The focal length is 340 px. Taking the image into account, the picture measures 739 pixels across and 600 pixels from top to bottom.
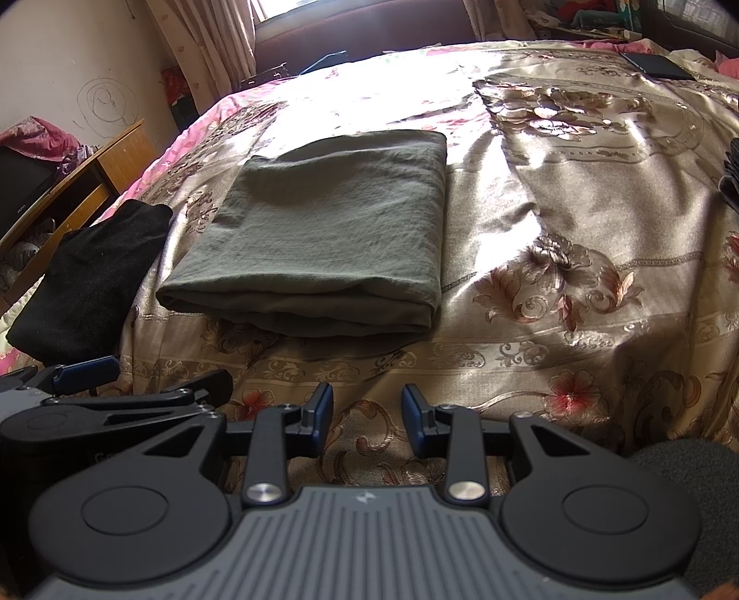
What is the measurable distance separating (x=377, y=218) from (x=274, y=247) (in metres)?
0.080

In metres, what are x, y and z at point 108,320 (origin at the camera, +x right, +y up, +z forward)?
(-0.263, -0.010, 0.284)

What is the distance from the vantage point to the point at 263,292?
211 mm

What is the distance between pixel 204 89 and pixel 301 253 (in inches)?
95.52

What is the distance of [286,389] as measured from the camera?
20.5 cm

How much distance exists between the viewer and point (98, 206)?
1.025 meters

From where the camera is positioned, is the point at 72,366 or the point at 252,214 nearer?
the point at 72,366

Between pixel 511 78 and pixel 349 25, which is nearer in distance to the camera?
pixel 511 78

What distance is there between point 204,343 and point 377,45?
7.242 feet

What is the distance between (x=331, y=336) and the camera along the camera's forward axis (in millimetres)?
210

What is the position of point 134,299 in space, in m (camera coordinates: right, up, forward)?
(-0.253, 0.012, 0.319)

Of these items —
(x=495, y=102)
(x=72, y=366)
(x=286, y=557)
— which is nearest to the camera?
(x=286, y=557)

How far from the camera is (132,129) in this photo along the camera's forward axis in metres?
1.152

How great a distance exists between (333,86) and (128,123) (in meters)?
1.802

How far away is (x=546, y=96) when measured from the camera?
1.243 feet

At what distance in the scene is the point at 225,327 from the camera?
0.260 meters

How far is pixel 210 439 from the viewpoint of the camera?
0.227 ft

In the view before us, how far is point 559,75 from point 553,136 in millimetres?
347

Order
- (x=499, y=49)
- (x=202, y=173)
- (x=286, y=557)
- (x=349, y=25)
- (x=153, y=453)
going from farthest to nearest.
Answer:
(x=349, y=25) > (x=499, y=49) > (x=202, y=173) > (x=153, y=453) > (x=286, y=557)

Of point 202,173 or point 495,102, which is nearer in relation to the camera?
point 495,102

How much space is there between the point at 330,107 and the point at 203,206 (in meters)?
0.347

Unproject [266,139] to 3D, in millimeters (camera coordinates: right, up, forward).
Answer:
(-172, 301, 536)

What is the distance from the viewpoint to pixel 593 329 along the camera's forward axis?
6.08 inches
